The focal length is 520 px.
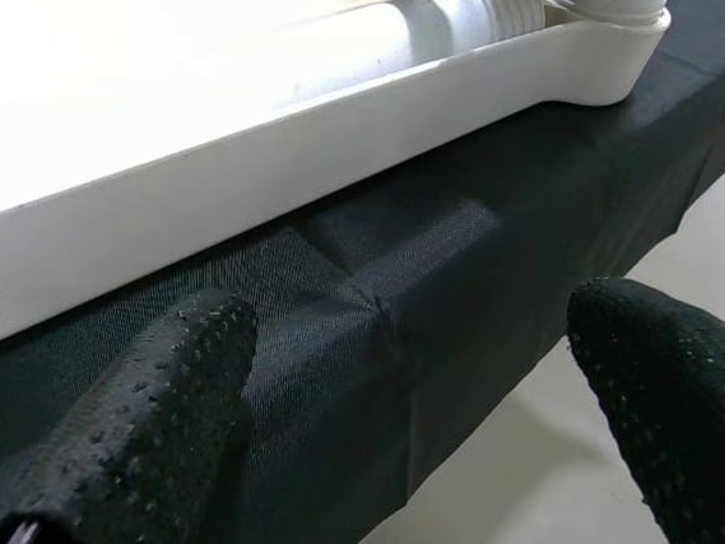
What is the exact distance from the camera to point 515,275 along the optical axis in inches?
7.73

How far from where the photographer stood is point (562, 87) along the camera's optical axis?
0.769 ft

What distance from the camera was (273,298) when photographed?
15.1 cm

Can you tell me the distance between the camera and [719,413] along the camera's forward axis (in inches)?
2.48

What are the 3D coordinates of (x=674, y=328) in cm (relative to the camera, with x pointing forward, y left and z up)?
(7.5, -4.6, -0.8)

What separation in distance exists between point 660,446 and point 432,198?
5.06 inches

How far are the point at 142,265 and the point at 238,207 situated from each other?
0.101ft

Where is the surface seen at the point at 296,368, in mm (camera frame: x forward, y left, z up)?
(140, 17, -26)

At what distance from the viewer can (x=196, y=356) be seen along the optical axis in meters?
0.07

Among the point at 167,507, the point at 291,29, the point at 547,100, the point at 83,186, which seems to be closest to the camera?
the point at 167,507

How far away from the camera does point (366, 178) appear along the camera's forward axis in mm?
192

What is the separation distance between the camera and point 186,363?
0.07 metres

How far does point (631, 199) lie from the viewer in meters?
0.24

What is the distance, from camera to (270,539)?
13.5 cm

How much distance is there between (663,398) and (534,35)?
0.538 ft

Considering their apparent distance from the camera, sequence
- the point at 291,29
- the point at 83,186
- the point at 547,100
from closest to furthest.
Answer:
1. the point at 83,186
2. the point at 291,29
3. the point at 547,100

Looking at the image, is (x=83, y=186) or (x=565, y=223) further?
(x=565, y=223)

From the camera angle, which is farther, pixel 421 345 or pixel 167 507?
pixel 421 345

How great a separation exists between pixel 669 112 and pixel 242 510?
0.26 meters

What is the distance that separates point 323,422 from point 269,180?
0.07 m

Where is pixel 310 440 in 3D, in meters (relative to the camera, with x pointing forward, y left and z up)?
(0.141, 0.014, -0.045)

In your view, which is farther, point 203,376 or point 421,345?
point 421,345
